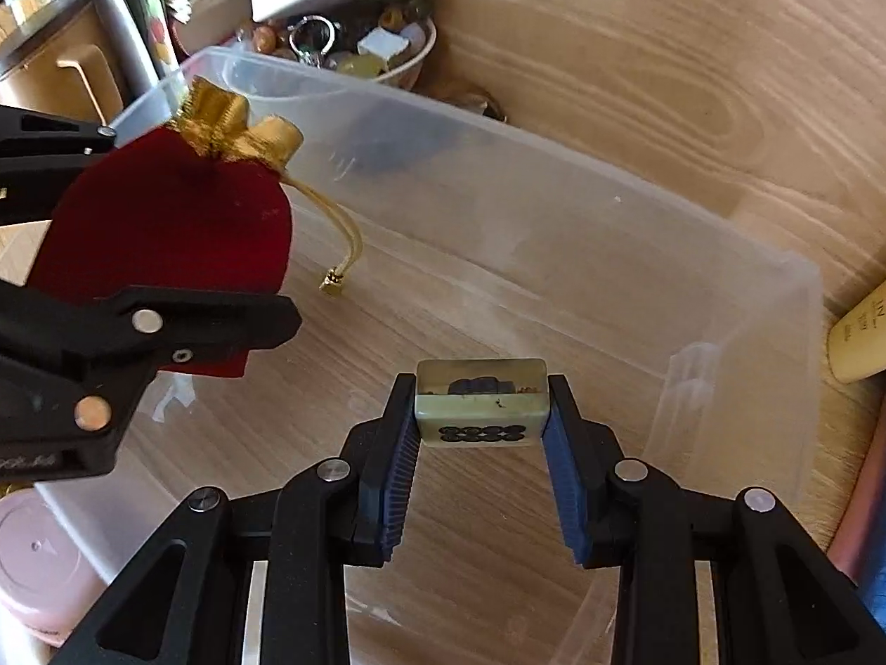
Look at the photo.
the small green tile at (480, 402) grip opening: 3 centimetres
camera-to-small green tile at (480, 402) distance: 11 centimetres
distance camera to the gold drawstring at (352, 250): 18 centimetres
